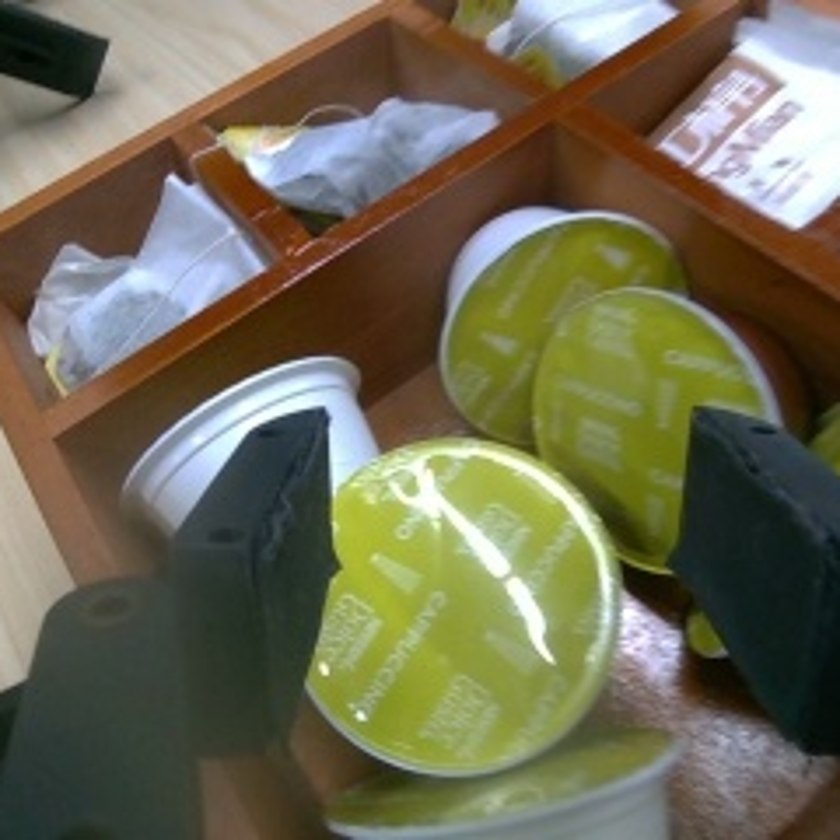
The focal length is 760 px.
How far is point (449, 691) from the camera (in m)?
0.11
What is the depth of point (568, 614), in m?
0.12
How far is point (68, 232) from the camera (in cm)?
17.9
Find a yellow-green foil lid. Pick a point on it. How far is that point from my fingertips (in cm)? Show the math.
Where the fingertips would meet: pixel (503, 463), depth ≈ 11.2 cm
Yellow-green foil lid: pixel (474, 600), depth ≈ 11.9 cm
Forward = object depth - fingertip depth = 11.9 - 11.2 = 0.7 cm
Right of the fingertips ≈ -0.4 cm
Down from the fingertips ≈ 2.2 cm
Distance = sqrt(forward^2 + right^2 + down^2) = sqrt(0.7^2 + (-0.4)^2 + 2.2^2) = 2.3 cm
